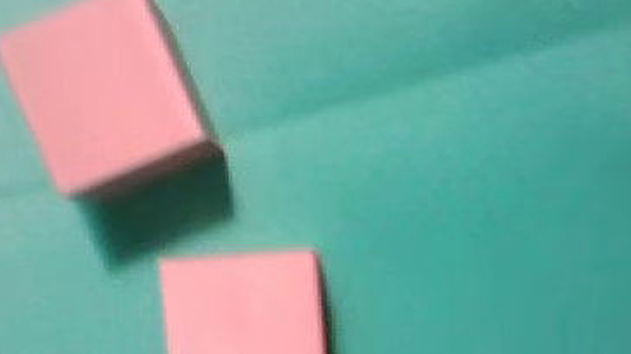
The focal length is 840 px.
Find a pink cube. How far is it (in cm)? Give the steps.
Location: (97, 74)
Edges: (31, 127), (181, 62)
Apparent size = √((181 − 31)² + (127 − 62)²) = 163 px
Actual size ≈ 3.0 cm
Depth = focal length × actual size / apparent size = 840 × 3.0 / 163 = 15.5 cm
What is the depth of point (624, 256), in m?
0.190
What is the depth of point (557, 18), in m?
0.188
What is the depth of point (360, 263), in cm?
18.8
